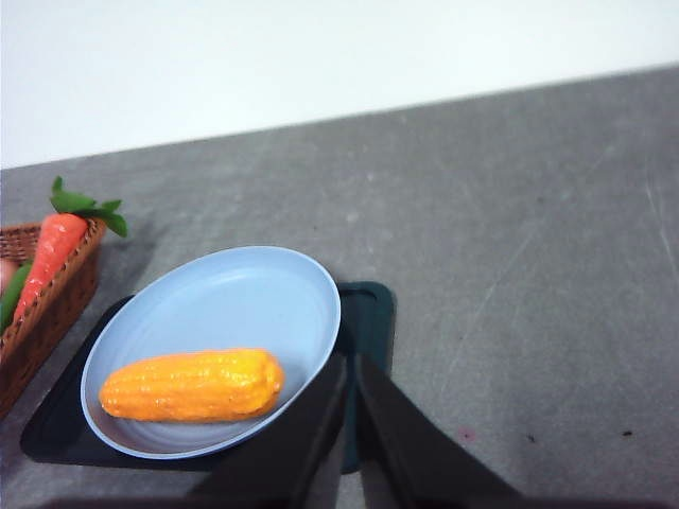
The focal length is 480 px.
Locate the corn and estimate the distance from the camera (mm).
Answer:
(194, 385), 303 mm

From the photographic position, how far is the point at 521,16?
61.8 centimetres

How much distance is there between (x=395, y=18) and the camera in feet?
2.08

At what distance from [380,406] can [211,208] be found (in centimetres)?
52.7

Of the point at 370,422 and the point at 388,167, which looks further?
the point at 388,167

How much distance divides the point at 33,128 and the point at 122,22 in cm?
26.0

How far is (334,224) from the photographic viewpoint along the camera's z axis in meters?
0.50

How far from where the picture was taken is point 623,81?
2.052 feet

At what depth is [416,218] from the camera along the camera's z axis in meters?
0.48

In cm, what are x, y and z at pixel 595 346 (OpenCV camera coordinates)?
(16.7, 6.3, 32.5)

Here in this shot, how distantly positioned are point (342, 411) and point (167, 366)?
0.815 feet

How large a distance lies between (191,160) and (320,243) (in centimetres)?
32.8

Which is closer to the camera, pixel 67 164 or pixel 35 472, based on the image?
pixel 35 472

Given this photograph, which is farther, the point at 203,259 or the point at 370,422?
the point at 203,259

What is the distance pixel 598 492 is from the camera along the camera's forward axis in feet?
0.83

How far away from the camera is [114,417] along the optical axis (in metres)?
0.34

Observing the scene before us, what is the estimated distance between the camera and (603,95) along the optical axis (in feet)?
1.98

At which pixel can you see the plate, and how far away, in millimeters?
(232,293), 425 millimeters

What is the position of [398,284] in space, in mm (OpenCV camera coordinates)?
(43, 27, 411)
